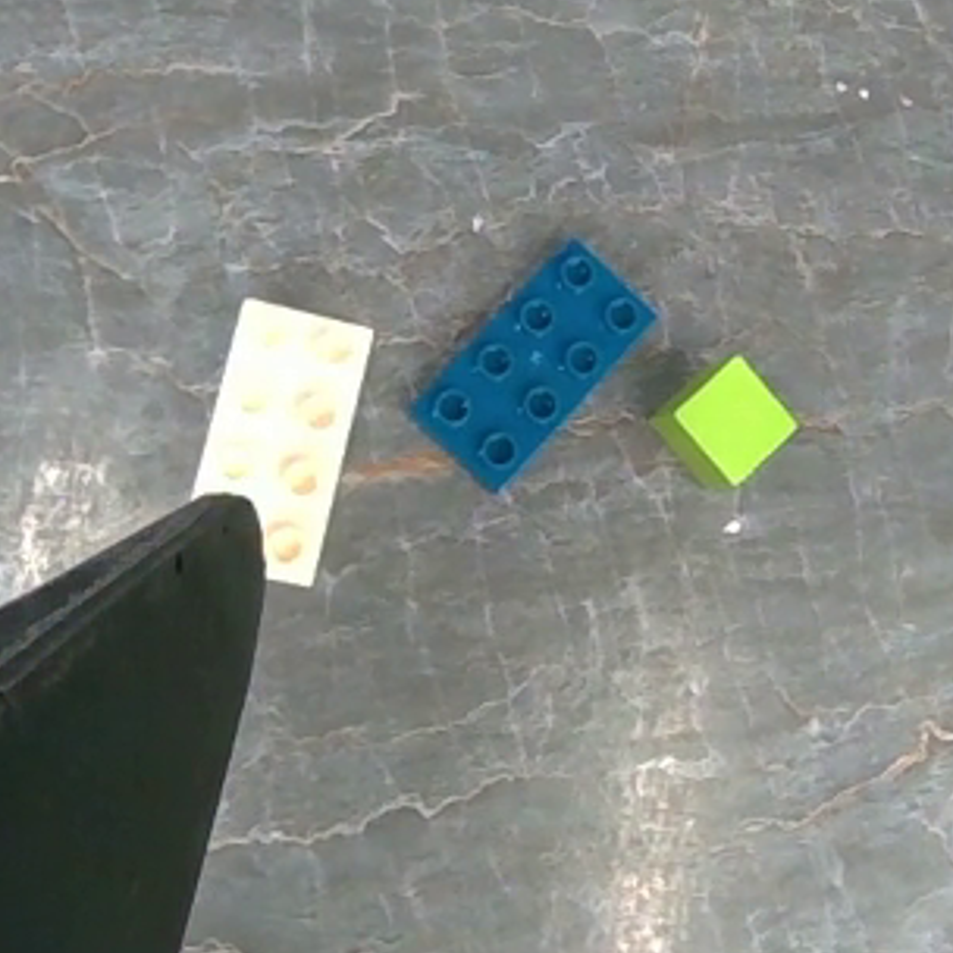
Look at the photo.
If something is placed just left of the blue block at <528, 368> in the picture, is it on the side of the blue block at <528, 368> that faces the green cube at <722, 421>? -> no
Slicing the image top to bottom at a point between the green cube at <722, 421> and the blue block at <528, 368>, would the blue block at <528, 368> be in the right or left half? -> left
